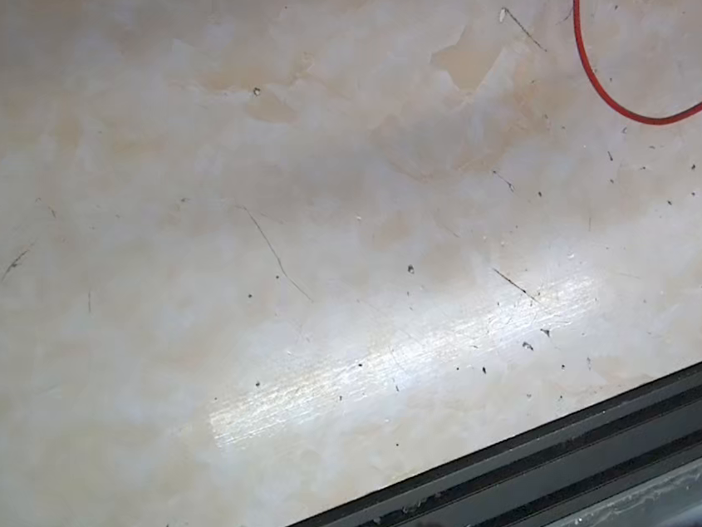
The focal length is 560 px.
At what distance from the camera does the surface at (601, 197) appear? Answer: around 33.5 centimetres
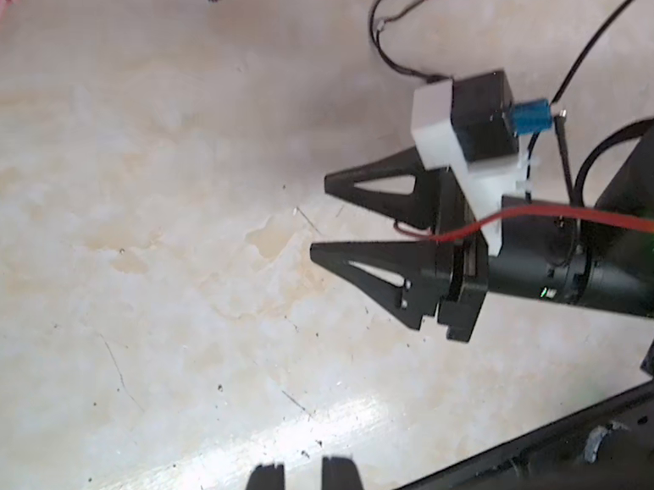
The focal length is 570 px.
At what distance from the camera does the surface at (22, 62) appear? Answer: around 39.3 centimetres
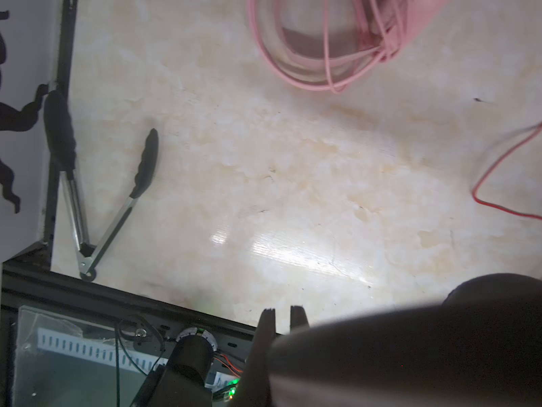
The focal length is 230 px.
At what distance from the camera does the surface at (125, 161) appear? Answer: around 32.8 centimetres
